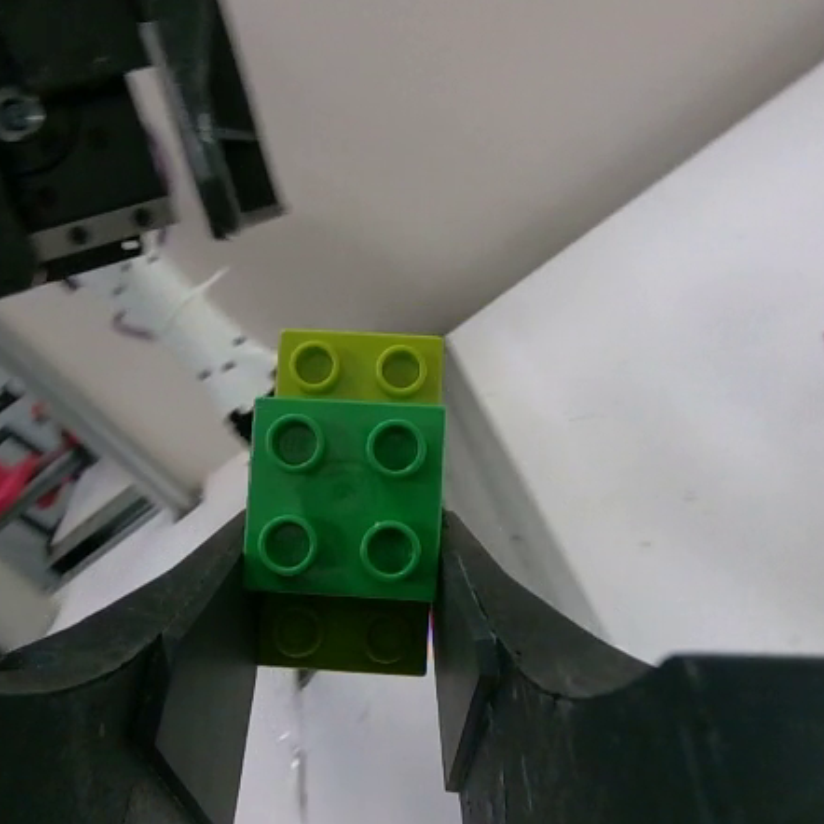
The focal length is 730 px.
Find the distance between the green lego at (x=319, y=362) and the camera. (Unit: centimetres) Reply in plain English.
Seen from the camera, the green lego at (x=319, y=362) lies at a depth of 13.8 centimetres.
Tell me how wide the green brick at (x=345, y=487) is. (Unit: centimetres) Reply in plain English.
Edge to edge, the green brick at (x=345, y=487) spans 3.2 centimetres.
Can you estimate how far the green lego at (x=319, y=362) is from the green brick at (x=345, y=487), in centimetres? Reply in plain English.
Going straight from the green brick at (x=345, y=487) to the green lego at (x=319, y=362) covers 2.8 centimetres.
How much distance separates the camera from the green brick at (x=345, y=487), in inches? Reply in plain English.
The distance between the lens and the green brick at (x=345, y=487) is 4.8 inches.
